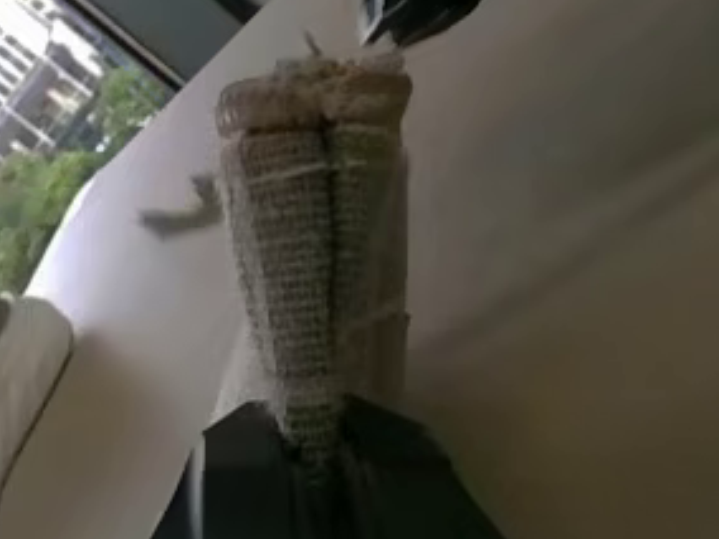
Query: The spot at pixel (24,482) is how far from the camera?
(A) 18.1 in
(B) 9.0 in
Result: A
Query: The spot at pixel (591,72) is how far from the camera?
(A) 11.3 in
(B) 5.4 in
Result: A
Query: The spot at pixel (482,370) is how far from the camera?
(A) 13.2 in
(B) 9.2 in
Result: B
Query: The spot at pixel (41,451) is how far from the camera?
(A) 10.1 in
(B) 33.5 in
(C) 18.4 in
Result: C
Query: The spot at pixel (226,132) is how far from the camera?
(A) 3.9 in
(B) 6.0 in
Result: A
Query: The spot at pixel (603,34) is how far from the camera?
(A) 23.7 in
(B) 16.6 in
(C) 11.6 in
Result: C
